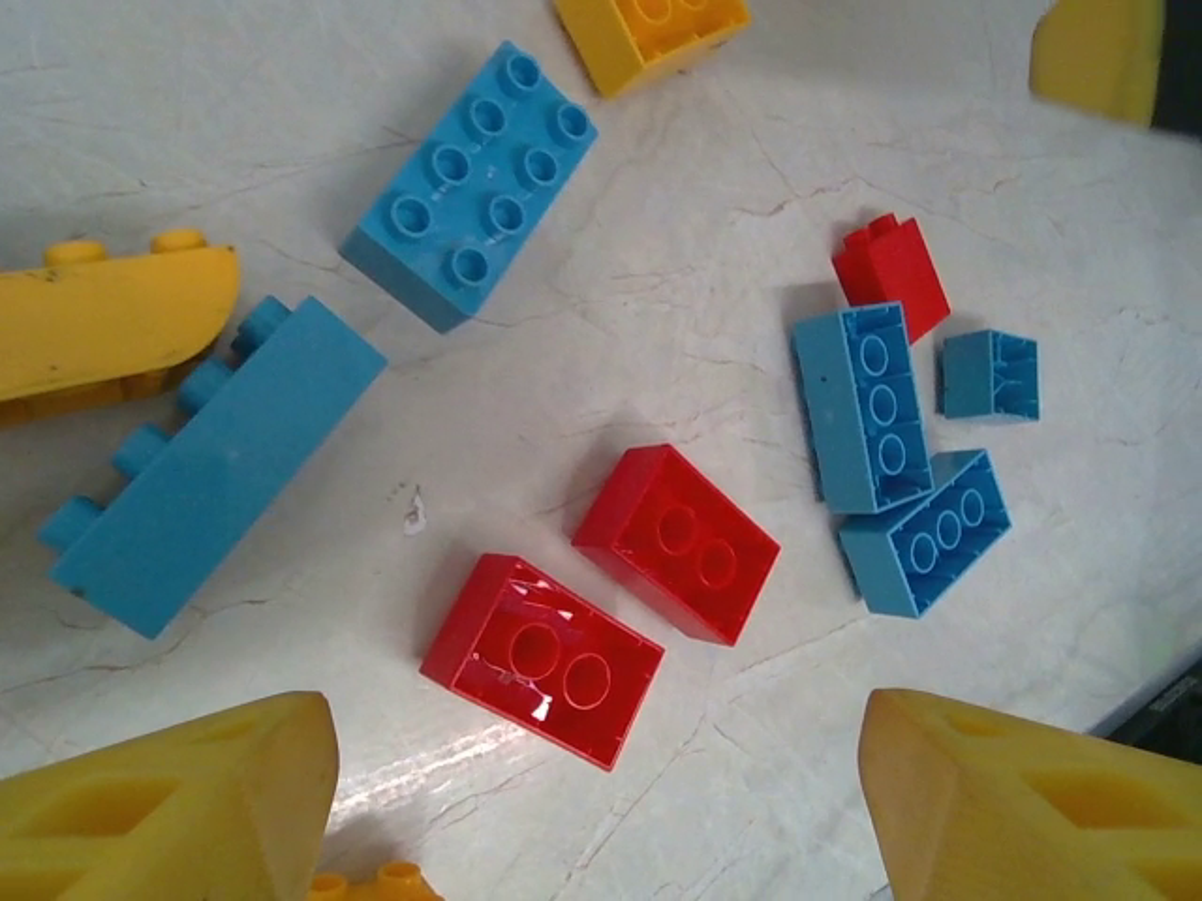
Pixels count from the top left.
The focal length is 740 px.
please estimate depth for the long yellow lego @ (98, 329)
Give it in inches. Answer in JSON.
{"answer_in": 4.7}
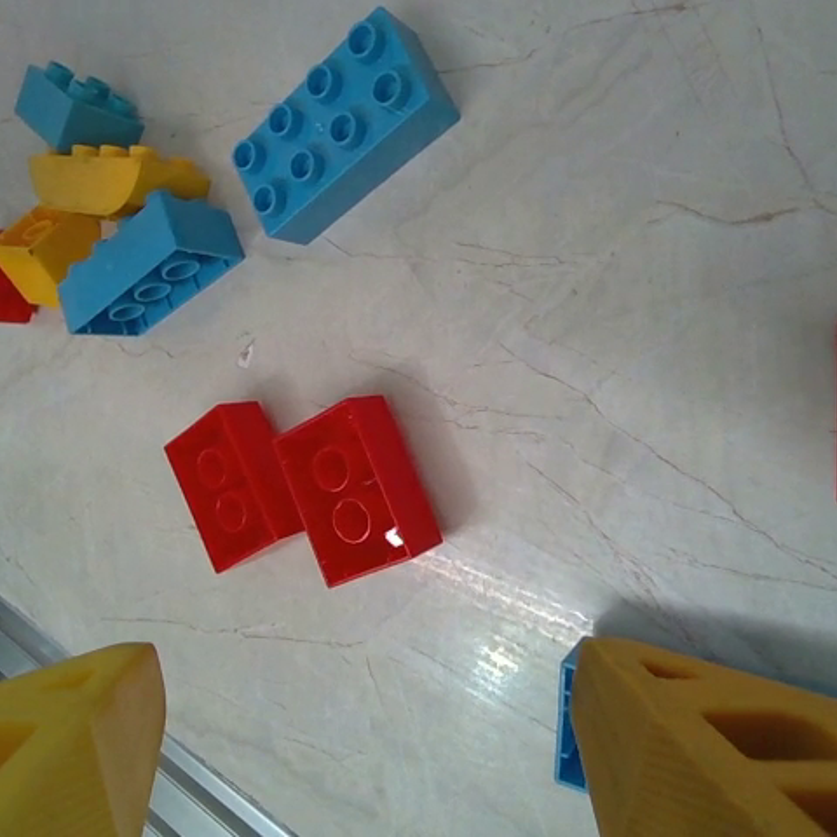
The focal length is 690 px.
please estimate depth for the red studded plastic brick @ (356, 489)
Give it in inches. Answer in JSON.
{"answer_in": 7.7}
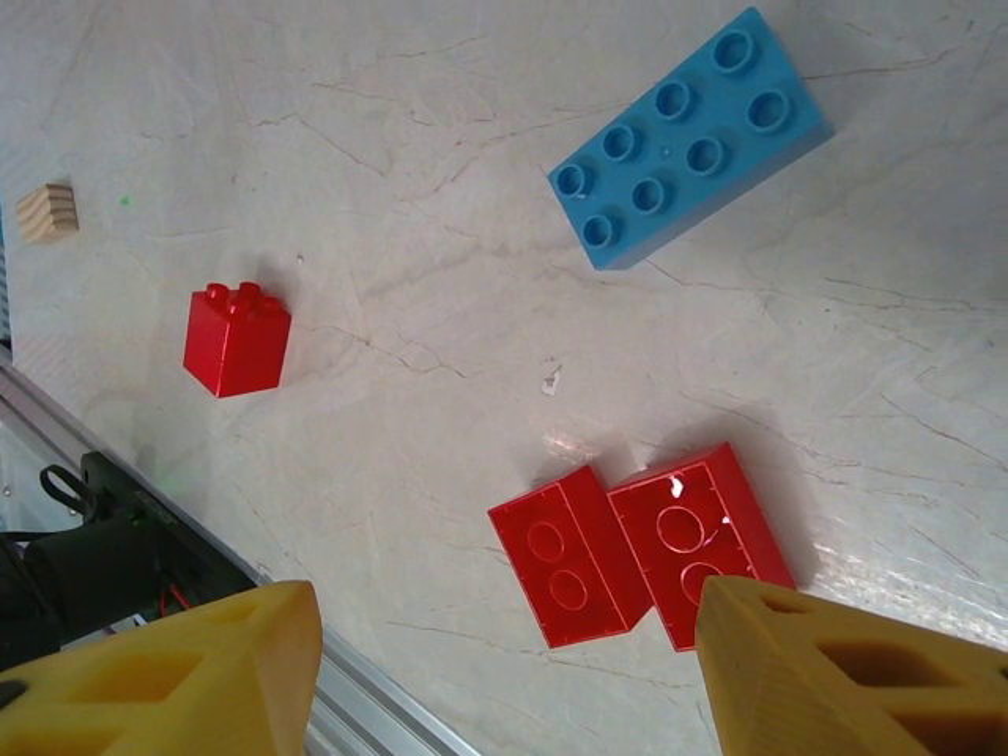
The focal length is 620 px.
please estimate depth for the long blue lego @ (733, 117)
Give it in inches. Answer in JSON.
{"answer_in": 5.6}
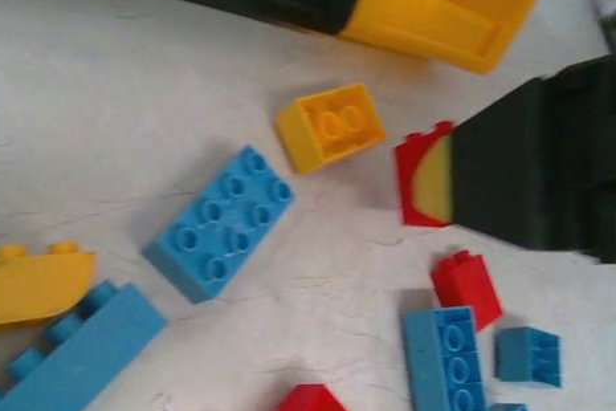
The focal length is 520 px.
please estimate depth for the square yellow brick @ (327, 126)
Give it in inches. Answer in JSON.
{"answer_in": 9.9}
